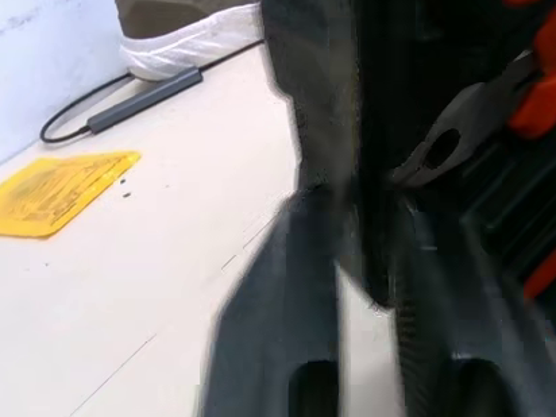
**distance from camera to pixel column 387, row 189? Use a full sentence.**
The z-distance from the camera to pixel column 387, row 189 is 86 mm.

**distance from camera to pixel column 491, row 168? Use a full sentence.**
The z-distance from the camera to pixel column 491, row 168 is 99 mm.

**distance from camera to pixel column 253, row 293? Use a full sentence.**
The z-distance from the camera to pixel column 253, row 293 is 68 mm.

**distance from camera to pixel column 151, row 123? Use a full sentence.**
The z-distance from the camera to pixel column 151, row 123 is 579 mm.

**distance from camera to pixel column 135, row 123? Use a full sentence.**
The z-distance from the camera to pixel column 135, row 123 is 598 mm.

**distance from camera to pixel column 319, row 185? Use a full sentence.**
The z-distance from the camera to pixel column 319, row 185 is 90 mm.

